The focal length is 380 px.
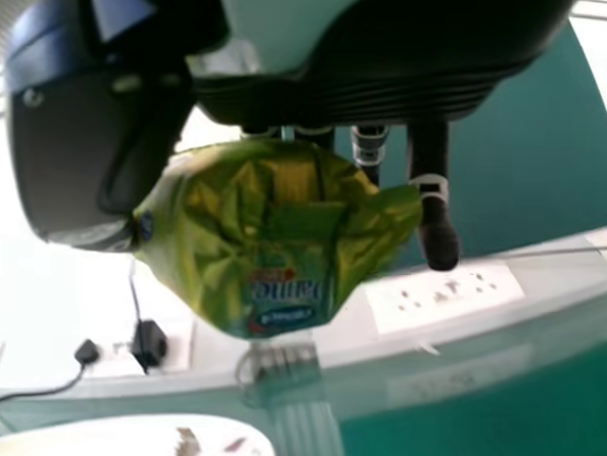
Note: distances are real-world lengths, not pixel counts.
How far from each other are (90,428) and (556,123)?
0.854 metres

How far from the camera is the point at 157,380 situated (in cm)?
50.1

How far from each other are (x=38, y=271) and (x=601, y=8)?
135.4 cm

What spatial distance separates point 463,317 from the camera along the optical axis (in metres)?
0.491

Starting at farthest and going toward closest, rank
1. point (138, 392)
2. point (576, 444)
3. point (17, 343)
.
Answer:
point (17, 343)
point (138, 392)
point (576, 444)

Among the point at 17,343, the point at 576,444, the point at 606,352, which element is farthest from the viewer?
the point at 17,343

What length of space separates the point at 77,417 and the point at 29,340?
0.225 metres

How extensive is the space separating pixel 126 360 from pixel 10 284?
13.65 inches

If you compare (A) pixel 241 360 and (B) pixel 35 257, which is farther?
(B) pixel 35 257

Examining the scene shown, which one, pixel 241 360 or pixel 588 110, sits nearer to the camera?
pixel 241 360

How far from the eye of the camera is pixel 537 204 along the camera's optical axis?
60.2cm

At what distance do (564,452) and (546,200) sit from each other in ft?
1.482

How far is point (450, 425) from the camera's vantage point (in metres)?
0.364

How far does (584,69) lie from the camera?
2.080ft

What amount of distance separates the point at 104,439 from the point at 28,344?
427 millimetres

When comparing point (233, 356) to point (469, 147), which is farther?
point (469, 147)

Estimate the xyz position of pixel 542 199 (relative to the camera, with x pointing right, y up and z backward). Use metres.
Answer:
(0.422, 0.050, -0.603)

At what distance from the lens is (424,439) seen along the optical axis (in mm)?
358

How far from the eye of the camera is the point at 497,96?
639 mm

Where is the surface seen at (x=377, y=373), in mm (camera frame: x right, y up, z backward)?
(92, -185, -462)

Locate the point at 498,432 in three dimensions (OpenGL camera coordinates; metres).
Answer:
(0.200, -0.216, -0.338)

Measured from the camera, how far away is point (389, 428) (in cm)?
38.3

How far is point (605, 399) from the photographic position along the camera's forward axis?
0.321 metres
